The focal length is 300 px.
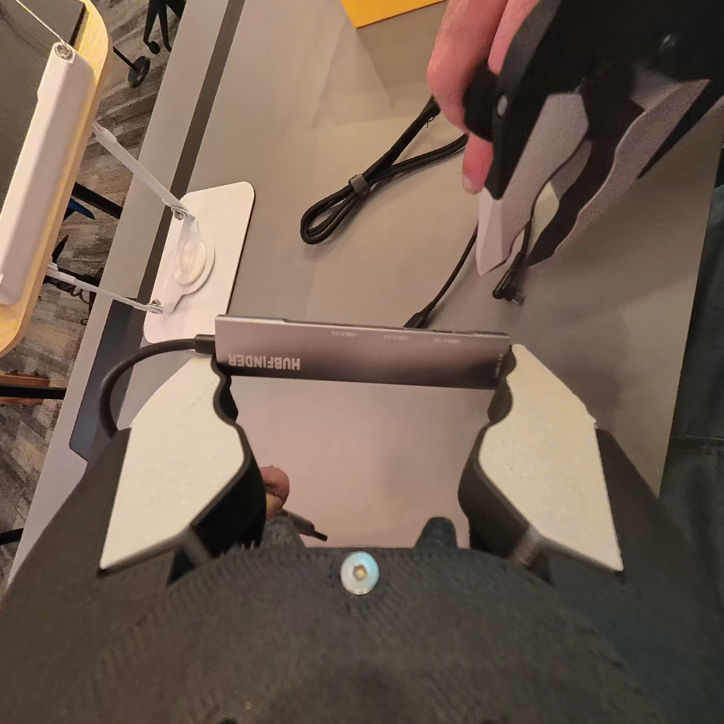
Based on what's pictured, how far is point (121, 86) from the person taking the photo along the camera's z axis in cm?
247.9

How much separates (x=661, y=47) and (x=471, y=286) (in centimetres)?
14.9

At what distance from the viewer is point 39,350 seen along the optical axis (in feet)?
7.493

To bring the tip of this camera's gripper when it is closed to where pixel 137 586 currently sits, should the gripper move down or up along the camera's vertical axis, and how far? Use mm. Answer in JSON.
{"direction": "down", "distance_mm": 48}

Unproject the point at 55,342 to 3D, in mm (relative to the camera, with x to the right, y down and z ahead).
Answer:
(-2214, -140, 2193)

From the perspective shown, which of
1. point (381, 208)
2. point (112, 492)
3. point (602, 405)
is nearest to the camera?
point (112, 492)

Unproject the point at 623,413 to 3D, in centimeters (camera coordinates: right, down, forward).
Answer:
(16.2, 3.2, 18.9)

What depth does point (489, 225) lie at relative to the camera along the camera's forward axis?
162mm

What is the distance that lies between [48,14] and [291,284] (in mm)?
285

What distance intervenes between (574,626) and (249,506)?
0.209ft

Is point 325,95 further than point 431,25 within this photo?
Yes

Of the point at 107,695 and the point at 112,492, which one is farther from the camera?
the point at 112,492

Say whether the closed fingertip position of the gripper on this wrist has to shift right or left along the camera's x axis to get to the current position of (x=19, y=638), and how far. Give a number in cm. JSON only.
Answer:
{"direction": "left", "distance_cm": 5.2}

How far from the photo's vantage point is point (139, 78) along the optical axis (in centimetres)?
229.2

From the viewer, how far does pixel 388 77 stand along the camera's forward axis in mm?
319

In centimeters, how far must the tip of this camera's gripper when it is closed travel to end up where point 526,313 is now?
14.7

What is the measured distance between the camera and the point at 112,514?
0.200ft

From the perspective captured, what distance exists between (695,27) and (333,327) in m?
0.155

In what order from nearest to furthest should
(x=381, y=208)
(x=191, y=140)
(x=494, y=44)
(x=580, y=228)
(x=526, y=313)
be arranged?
(x=494, y=44)
(x=580, y=228)
(x=526, y=313)
(x=381, y=208)
(x=191, y=140)

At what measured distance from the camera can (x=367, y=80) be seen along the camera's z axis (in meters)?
0.331

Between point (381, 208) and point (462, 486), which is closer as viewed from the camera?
point (462, 486)

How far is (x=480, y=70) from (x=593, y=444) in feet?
0.521

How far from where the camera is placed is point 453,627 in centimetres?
4.3

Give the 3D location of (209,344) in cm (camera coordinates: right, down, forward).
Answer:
(-5.4, -0.6, 10.7)

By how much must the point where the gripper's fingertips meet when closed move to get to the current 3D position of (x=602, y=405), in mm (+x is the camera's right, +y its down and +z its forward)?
(153, 39, 51)

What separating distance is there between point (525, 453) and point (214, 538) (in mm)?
73

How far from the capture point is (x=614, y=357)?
0.196 m
